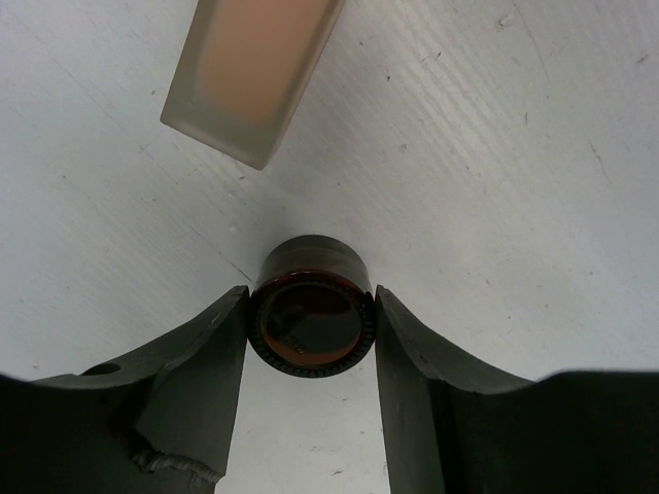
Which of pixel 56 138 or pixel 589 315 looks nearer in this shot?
pixel 56 138

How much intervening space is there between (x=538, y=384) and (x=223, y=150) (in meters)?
0.104

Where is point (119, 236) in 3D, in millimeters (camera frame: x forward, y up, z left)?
(161, 7, 85)

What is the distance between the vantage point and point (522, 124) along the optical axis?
138 mm

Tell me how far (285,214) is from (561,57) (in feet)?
0.352

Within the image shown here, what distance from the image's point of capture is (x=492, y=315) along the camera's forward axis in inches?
6.81

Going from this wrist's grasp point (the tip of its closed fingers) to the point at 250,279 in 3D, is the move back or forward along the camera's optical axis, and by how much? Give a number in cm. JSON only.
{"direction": "forward", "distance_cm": 2.0}

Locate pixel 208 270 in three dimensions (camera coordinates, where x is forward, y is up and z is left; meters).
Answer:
(0.167, -0.007, 0.050)

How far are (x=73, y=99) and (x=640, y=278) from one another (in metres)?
0.227

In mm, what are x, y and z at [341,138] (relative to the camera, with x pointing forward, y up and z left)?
(142, 41, -4)

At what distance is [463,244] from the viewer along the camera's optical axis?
0.521 ft

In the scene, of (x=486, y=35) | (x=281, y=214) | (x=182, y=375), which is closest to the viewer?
(x=182, y=375)

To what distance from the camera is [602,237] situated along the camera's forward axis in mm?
156

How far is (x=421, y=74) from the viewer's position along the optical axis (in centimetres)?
13.3

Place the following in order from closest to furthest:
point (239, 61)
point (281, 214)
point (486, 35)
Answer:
point (239, 61), point (486, 35), point (281, 214)

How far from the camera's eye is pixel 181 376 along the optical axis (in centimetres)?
7.2

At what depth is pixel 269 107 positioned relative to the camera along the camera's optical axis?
0.109 metres

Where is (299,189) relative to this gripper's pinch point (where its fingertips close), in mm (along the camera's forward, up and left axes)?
(2, 40, 5)

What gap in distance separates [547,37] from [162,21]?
12.3 centimetres

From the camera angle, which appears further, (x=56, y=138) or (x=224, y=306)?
(x=56, y=138)

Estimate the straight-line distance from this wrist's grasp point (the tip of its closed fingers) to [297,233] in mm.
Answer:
27

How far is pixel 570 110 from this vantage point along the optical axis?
136 millimetres

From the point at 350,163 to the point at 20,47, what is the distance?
0.117m

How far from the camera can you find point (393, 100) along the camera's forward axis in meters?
0.136

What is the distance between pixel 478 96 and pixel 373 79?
3.6 centimetres

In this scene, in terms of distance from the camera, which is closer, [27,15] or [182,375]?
[182,375]

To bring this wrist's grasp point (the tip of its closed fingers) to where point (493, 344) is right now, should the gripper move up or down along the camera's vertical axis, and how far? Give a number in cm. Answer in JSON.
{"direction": "down", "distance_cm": 2.4}
